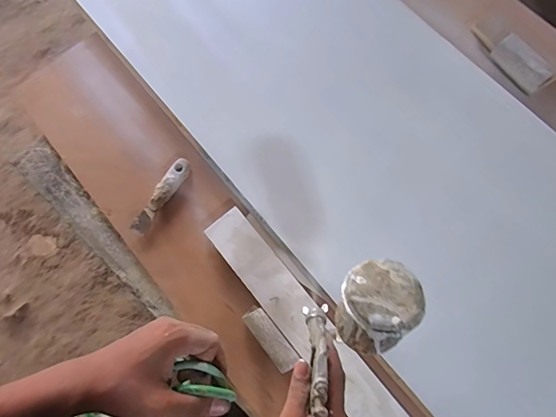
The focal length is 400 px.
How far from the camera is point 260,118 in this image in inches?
30.49

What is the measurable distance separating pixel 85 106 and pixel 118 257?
0.29 metres

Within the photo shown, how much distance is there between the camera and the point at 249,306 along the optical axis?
63.5 centimetres

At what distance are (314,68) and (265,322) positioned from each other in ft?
1.62

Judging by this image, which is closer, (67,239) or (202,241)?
(202,241)

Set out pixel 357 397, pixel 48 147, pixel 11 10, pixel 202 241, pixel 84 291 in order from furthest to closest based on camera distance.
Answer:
pixel 11 10
pixel 84 291
pixel 48 147
pixel 202 241
pixel 357 397

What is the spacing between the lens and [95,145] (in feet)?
2.39

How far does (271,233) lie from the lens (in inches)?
25.88

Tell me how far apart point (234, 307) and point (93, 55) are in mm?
538

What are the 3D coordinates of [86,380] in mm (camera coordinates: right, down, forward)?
(-168, 151, 348)

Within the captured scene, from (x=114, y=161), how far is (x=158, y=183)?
0.10 metres

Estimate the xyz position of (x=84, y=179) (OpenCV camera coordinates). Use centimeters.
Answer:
(-34.8, -5.2, 71.3)

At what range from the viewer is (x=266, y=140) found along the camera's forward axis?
0.76m

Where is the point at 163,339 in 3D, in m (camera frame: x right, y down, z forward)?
(-0.107, 0.122, 0.367)

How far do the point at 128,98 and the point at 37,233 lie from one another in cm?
95.1

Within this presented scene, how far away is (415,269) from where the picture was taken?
0.78 metres

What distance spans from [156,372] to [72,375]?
7.3 centimetres

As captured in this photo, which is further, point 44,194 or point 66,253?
point 66,253

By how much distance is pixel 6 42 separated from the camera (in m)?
1.61

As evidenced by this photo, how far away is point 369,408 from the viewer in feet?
1.90

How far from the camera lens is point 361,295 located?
387mm

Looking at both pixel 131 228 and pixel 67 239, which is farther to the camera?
pixel 67 239

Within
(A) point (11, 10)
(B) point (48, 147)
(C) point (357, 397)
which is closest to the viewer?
(C) point (357, 397)
